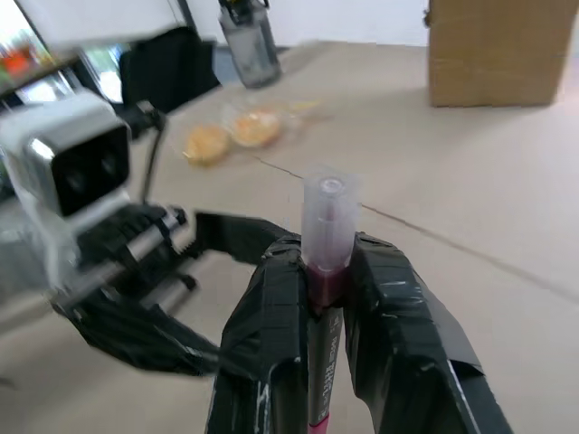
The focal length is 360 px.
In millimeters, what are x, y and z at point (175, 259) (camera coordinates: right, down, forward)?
(-57, 22, 186)

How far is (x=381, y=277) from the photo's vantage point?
2.70 inches

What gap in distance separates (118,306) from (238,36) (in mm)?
572

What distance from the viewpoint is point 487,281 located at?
0.250m

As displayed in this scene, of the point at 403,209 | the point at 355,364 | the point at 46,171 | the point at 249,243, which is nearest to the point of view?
the point at 355,364

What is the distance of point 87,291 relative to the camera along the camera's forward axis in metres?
0.159

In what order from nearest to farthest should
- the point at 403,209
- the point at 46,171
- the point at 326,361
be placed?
the point at 326,361 → the point at 46,171 → the point at 403,209

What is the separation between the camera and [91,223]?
6.91 inches

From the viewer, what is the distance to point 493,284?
0.247m

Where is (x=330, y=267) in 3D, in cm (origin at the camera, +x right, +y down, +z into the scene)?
(1.0, 1.1, 7.6)

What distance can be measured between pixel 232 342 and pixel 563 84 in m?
0.498

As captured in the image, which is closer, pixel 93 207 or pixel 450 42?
pixel 93 207

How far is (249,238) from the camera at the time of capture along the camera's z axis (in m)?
0.181

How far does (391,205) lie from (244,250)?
0.192m

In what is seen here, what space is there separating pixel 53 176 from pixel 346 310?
0.434 ft

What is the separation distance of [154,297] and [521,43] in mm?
414

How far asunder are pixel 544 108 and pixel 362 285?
42.6 centimetres

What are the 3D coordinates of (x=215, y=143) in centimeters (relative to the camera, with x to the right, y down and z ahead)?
(-9.0, -9.7, 46.7)

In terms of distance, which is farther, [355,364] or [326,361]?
[326,361]

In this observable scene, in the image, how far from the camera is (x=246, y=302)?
2.66 inches

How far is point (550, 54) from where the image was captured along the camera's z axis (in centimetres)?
35.4

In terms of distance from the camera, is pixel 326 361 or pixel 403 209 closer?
pixel 326 361

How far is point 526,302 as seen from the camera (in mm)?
231
